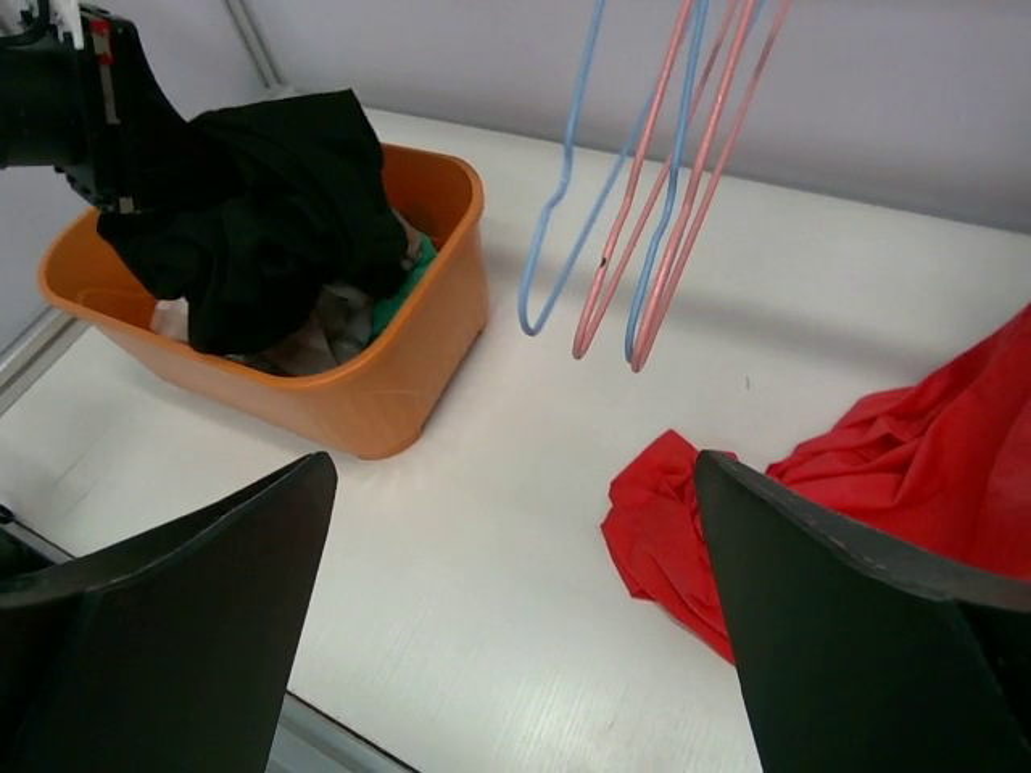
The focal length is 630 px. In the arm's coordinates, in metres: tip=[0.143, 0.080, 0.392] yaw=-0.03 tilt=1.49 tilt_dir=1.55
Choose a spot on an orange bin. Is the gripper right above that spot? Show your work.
Orange bin: pixel (366, 409)
Going straight down, the gripper lands at: (580, 712)
Offset right in the image: about -0.158 m
Offset up in the image: about 0.211 m
Image right, in the arm's axes = (cos(yaw), sin(yaw)) = (cos(-0.03), sin(-0.03)) = (1.000, -0.030)
Image up, in the arm's axes = (-sin(yaw), cos(yaw)) = (0.030, 1.000)
Move = offset right * image right + offset up * image up = -0.158 * (1.000, -0.030) + 0.211 * (0.030, 1.000) = (-0.152, 0.216) m
New position = tip + move = (0.143, 0.080) + (-0.152, 0.216) = (-0.009, 0.296) m
Length of the move = sqrt((-0.152)^2 + 0.216^2) = 0.264 m
Lined up (within 0.02 m)? 0.264 >= 0.02, so no
